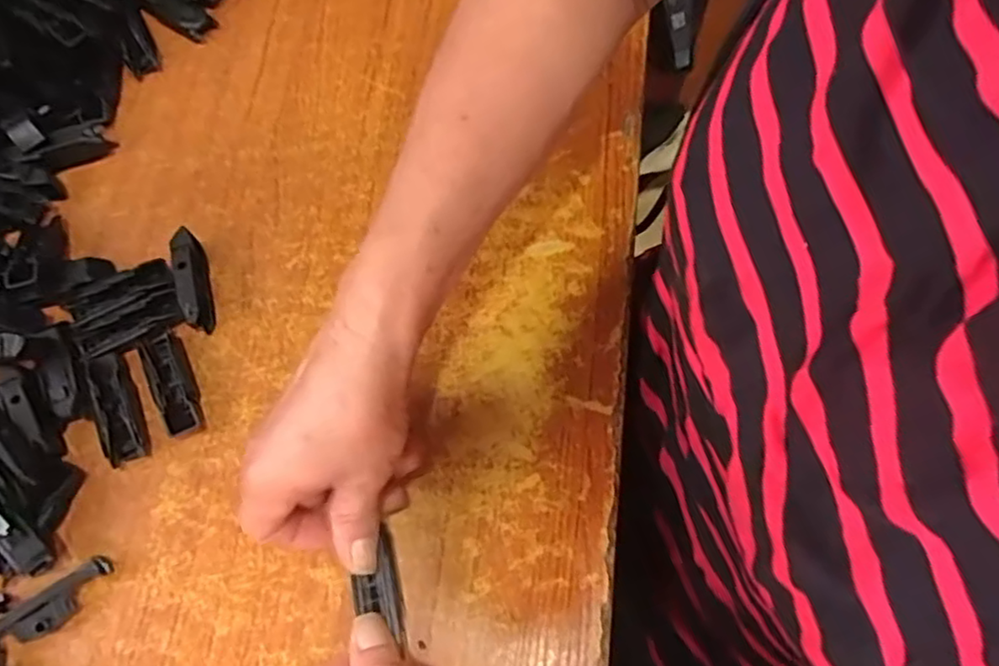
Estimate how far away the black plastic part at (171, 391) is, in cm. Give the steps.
Endpoints: (156, 335), (189, 434)
Real size ≈ 6.1 cm
Size in pixels = √((189 - 156)² + (434 - 335)²) = 104 px
Focal length ≈ 670 px
Depth = focal length × real size / size in pixels = 670 × 6.1 / 104 = 39.3 cm
